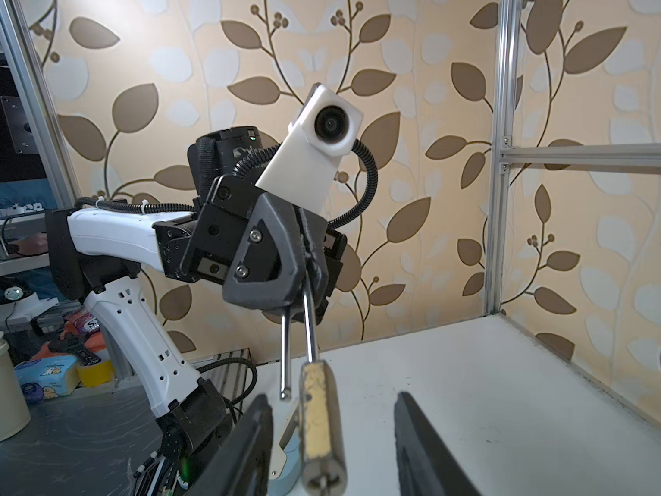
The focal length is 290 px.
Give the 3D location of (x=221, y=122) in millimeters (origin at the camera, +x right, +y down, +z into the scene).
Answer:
(-243, -264, 648)

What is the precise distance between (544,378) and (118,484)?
81.2cm

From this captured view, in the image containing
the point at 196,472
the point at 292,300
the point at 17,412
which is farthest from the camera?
the point at 17,412

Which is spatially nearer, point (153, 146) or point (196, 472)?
point (196, 472)

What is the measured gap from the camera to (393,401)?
591 millimetres

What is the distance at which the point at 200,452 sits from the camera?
1.489 feet

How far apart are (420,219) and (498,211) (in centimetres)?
22.1

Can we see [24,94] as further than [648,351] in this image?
Yes

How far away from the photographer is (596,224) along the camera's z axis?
1.853 feet

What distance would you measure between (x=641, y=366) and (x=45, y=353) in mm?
1339

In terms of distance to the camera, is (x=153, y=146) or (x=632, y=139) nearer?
(x=632, y=139)

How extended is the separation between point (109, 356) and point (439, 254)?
2.978ft

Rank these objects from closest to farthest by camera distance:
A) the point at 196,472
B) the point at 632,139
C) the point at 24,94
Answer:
the point at 196,472 → the point at 632,139 → the point at 24,94

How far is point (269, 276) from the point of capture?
17.6 cm

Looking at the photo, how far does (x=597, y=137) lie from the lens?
54.3 cm

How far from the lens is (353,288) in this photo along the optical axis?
0.811 meters

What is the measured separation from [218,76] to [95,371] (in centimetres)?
71.3

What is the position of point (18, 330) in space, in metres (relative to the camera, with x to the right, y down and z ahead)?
(-1.084, 0.266, 1.028)

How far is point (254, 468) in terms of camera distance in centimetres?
7.9

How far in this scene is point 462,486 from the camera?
6.1 cm

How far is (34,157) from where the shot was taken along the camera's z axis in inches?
27.11

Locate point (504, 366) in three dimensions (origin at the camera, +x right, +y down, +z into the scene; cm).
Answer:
(38.7, 24.6, 64.5)

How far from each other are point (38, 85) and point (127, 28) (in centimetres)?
20.1
